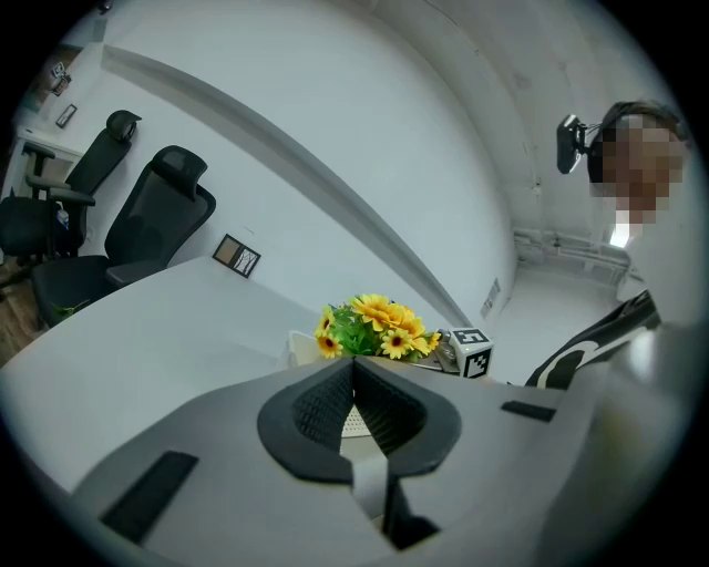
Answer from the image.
The spot at pixel <418, 302> sits deeper in the scene than the spot at pixel <247, 239>, by 669 millimeters.
The range from the camera to the spot at pixel <399, 225> is 1020 millimeters.
Measured from the camera, the spot at pixel <330, 142> is 719 millimeters away.
From the camera's viewpoint, the farther of the spot at pixel <465, 292> and the spot at pixel <310, 338> is the spot at pixel <465, 292>.
The spot at pixel <480, 263> appears at a camera distance of 1627 millimeters.
